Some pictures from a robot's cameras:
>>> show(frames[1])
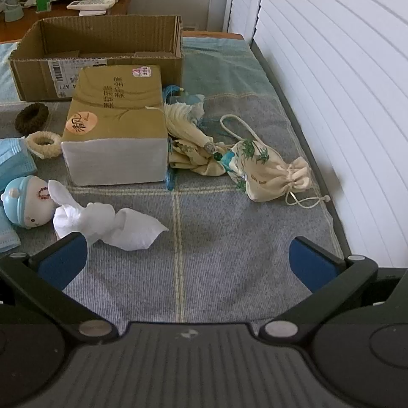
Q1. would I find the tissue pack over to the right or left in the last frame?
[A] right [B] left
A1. B

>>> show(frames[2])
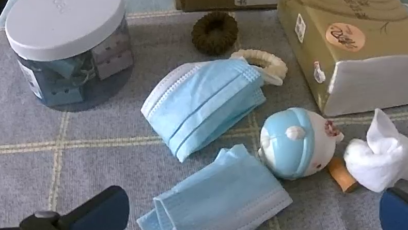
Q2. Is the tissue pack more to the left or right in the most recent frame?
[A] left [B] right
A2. B

